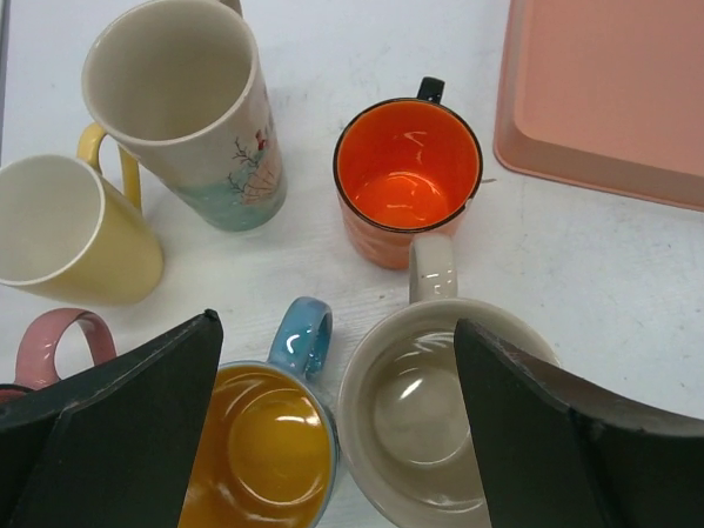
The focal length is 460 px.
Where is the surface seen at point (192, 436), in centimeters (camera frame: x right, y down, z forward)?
(-4.3, 4.7, 12.4)

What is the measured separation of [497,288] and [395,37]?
0.236 m

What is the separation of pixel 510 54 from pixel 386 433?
0.308 metres

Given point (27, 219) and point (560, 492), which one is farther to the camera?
point (27, 219)

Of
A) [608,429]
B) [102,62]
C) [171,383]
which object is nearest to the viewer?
[608,429]

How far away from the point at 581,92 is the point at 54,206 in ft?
1.271

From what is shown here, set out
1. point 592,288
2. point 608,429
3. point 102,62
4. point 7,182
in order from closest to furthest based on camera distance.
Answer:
1. point 608,429
2. point 102,62
3. point 7,182
4. point 592,288

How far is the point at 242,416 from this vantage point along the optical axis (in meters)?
0.299

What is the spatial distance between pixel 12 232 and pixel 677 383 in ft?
1.415

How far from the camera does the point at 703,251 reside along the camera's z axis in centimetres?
33.1

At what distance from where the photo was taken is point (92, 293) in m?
0.278

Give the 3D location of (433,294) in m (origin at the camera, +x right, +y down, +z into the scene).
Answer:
(0.036, 0.014, 0.203)

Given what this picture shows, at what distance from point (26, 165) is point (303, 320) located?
19.0cm

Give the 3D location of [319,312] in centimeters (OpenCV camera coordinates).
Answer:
(-1.7, 2.4, 23.4)

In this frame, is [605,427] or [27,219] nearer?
[605,427]

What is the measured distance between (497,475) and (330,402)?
214mm

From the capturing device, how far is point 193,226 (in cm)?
35.5

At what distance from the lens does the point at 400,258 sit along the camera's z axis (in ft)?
0.994

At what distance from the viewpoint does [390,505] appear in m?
0.169

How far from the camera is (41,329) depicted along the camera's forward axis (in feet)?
0.727

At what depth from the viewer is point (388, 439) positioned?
29.7cm

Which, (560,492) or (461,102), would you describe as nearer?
(560,492)

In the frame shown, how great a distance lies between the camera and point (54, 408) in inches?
2.97
